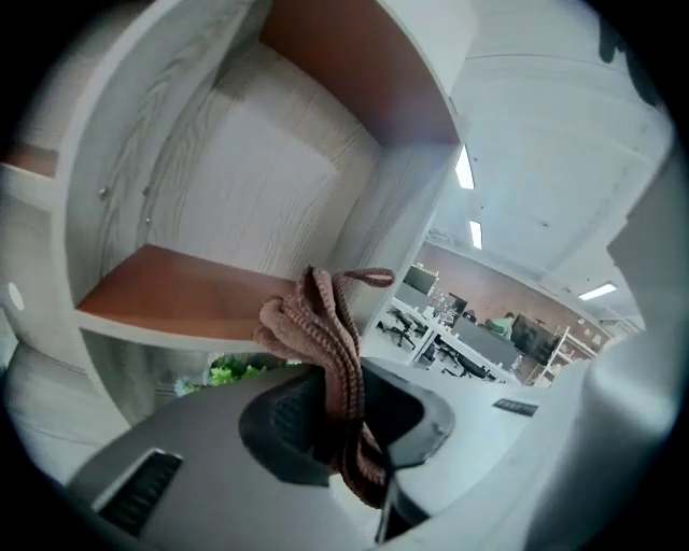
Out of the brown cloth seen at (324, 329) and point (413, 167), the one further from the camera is point (413, 167).
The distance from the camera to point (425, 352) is 218.3 cm.
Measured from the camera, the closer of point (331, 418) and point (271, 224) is point (331, 418).
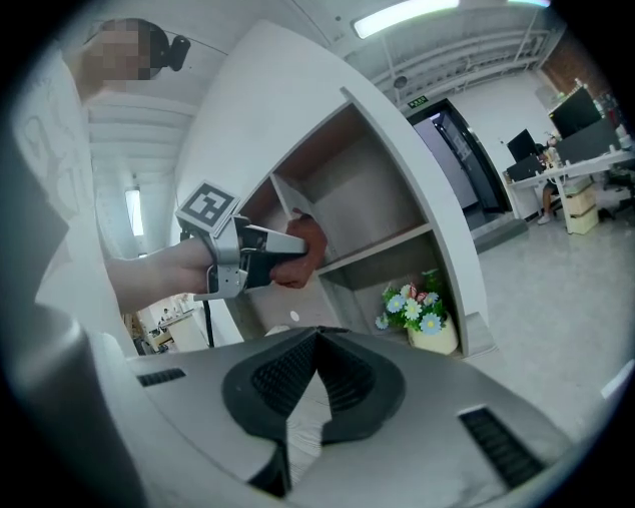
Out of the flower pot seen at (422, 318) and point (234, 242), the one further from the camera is the flower pot seen at (422, 318).
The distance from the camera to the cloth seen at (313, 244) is 26.1 cm.
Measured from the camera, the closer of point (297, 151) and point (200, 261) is point (200, 261).
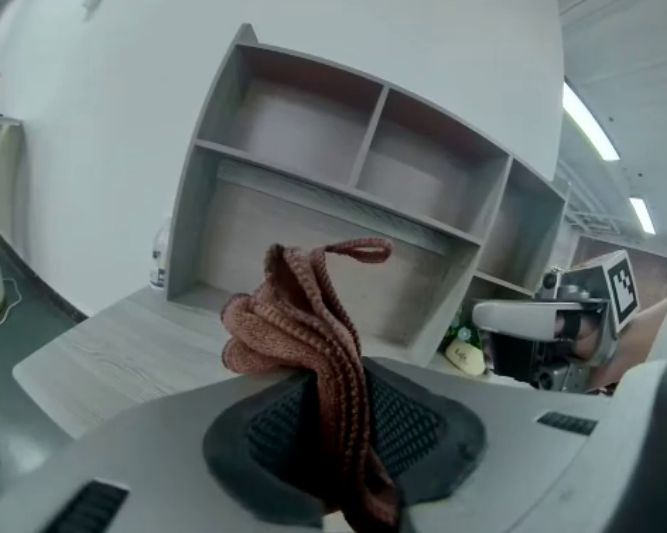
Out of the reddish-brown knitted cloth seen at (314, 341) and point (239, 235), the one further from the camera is point (239, 235).
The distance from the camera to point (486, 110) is 42.1 cm.
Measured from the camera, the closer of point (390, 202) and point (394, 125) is point (390, 202).
